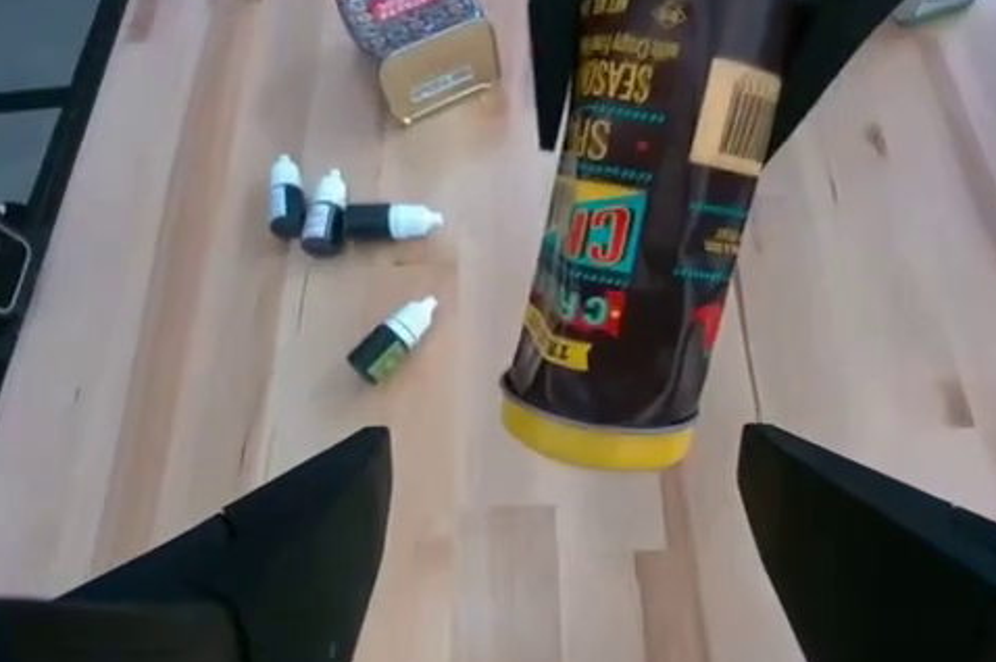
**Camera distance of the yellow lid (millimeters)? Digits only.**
152

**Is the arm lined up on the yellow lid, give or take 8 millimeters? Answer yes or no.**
No.

